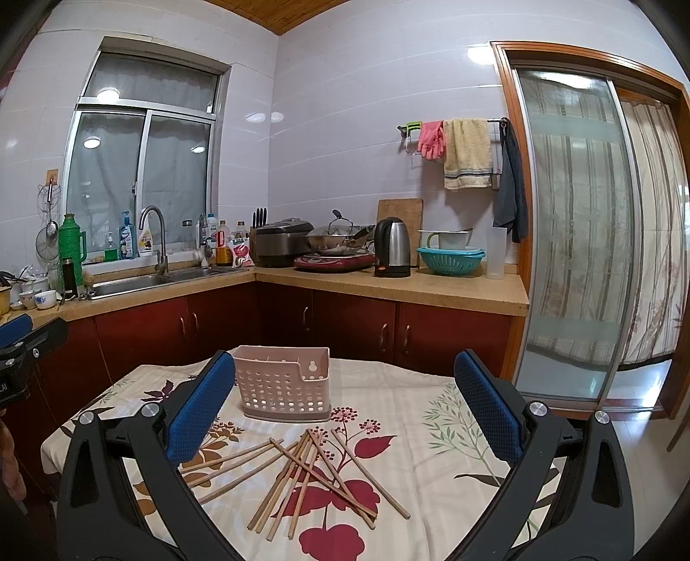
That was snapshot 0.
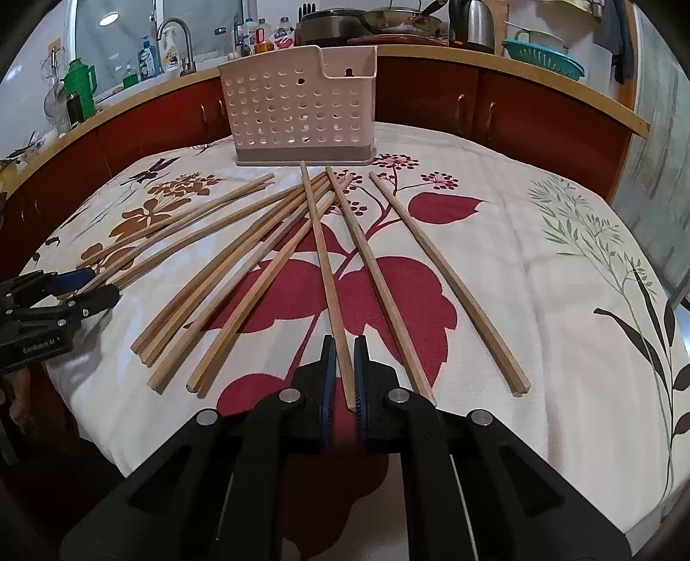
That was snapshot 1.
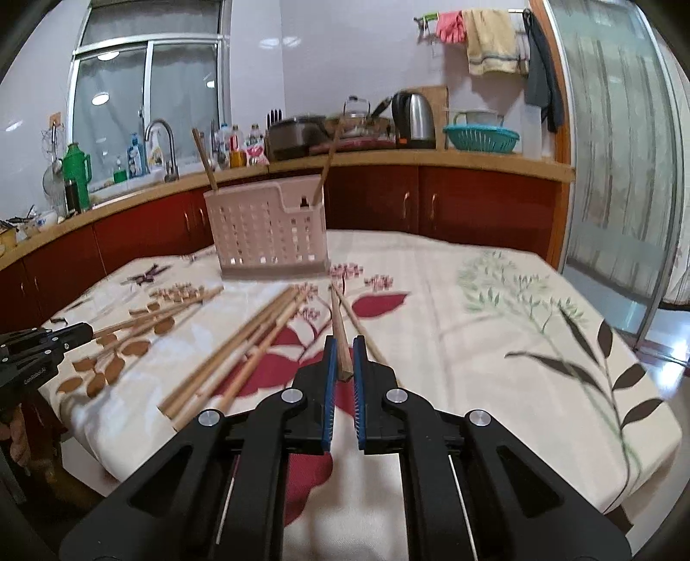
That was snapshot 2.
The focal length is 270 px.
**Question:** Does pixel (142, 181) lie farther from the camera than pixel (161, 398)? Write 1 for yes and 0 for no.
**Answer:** 1

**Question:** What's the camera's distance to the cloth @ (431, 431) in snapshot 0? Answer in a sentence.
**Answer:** Its depth is about 43.9 centimeters.

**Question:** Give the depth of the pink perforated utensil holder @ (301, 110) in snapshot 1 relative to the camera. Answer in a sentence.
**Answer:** It's roughly 25.0 centimeters from the lens.

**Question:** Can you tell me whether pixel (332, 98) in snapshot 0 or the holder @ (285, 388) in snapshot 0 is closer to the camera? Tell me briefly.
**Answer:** the holder @ (285, 388) in snapshot 0

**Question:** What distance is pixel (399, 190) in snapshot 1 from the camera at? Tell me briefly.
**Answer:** Roughly 24.7 centimeters from the viewpoint.

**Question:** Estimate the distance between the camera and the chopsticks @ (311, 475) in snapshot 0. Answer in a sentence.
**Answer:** Its depth is about 34.1 centimeters.

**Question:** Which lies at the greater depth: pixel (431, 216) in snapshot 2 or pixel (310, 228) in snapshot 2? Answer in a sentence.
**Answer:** Pixel (431, 216) in snapshot 2 sits farther back.

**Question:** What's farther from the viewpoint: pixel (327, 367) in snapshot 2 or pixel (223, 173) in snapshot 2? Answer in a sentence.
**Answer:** Pixel (223, 173) in snapshot 2 is the more distant one.

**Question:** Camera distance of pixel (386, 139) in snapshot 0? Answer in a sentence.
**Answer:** The depth is 135.7 centimeters.

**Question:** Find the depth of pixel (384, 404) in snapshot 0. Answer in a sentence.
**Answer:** The camera is 54.6 centimeters from pixel (384, 404) in snapshot 0.

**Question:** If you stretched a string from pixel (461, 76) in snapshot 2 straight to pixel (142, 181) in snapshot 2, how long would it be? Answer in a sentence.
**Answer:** I get 170.7 centimeters.

